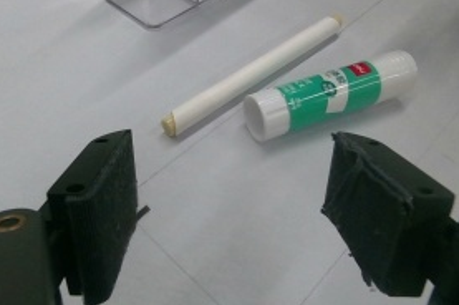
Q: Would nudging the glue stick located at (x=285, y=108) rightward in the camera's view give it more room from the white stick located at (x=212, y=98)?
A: yes
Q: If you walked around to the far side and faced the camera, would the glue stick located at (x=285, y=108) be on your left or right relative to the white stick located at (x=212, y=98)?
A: left
